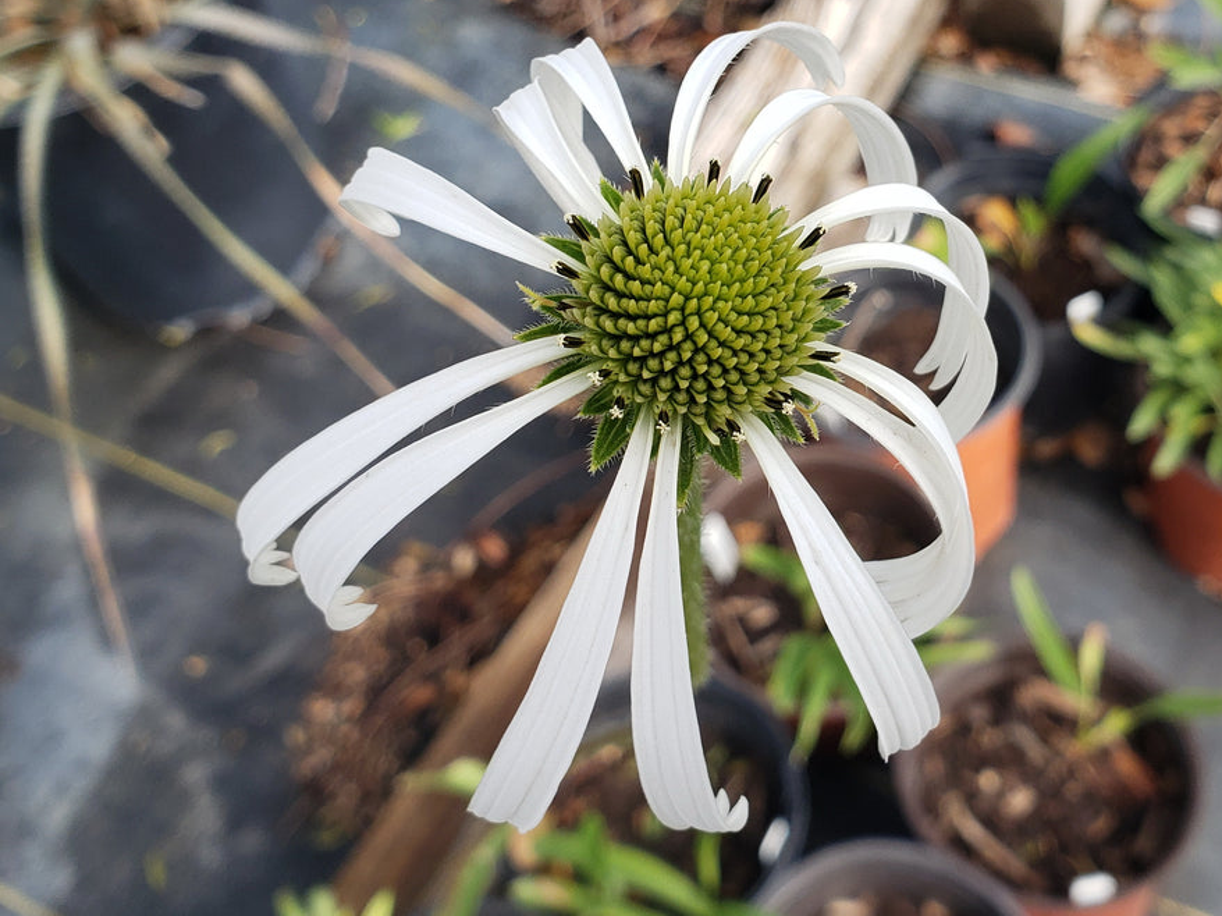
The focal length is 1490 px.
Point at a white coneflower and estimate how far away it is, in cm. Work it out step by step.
Pixel: (665, 400)
Endpoints: (483, 816), (826, 41)
Size in the image = √((826 - 483)² + (816 - 41)²) = 848 px
Physical size ≈ 8.5 cm
Depth = focal length · physical size / size in the image = 1490 · 8.5 / 848 = 14.9 cm
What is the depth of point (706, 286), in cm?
15.7
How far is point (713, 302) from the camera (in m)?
0.157
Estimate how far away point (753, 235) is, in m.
0.158
